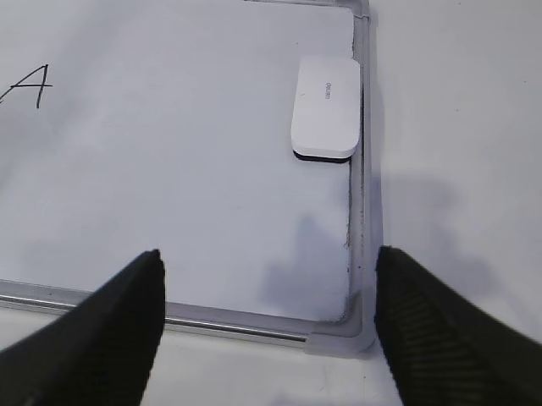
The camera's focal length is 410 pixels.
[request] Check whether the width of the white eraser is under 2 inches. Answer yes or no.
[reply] No
